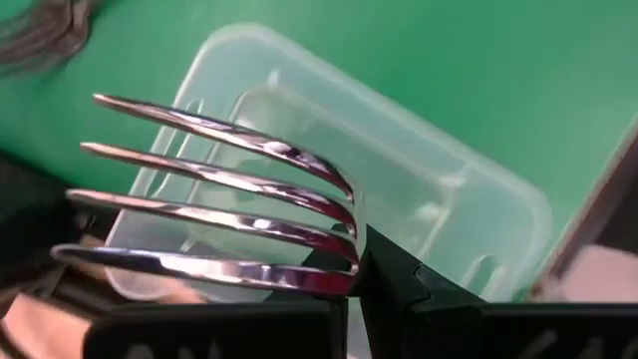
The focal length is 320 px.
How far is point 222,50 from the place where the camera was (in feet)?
0.72

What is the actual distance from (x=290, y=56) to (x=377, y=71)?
0.06m

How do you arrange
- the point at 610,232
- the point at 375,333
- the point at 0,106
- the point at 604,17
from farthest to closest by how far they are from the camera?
1. the point at 610,232
2. the point at 604,17
3. the point at 0,106
4. the point at 375,333

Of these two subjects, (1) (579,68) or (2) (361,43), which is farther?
(1) (579,68)

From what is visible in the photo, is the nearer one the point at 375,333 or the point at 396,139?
the point at 375,333

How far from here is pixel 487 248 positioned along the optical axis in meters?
0.27

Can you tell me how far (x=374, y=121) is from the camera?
0.24 meters

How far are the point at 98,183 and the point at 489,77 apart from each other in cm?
29.5

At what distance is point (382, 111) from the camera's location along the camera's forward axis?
0.781ft

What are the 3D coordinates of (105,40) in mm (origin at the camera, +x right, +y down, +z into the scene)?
(-142, -93, 209)

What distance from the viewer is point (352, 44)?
228 millimetres

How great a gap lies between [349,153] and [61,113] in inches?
7.77

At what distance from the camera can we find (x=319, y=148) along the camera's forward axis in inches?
9.26

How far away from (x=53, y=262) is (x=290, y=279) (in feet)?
0.62

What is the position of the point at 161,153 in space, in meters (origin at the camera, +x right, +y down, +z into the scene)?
(-0.111, -0.020, 0.223)

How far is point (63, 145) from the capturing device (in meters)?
0.22

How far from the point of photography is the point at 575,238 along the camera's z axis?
0.924 ft

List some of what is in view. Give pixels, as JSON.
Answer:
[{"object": "fork", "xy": [231, 219]}]
